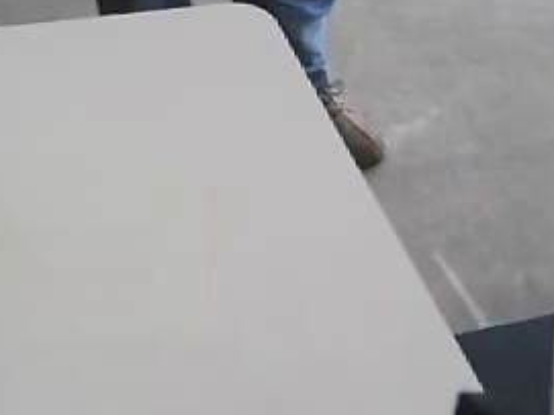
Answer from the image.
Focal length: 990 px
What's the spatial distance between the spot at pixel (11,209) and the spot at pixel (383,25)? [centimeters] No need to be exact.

198 cm.

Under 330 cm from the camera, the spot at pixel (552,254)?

Yes.

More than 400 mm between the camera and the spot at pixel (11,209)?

Yes.

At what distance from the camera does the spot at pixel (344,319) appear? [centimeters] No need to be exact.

53 cm.

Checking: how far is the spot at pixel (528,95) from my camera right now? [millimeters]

2304 mm.

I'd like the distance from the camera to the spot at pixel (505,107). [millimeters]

2263 mm.

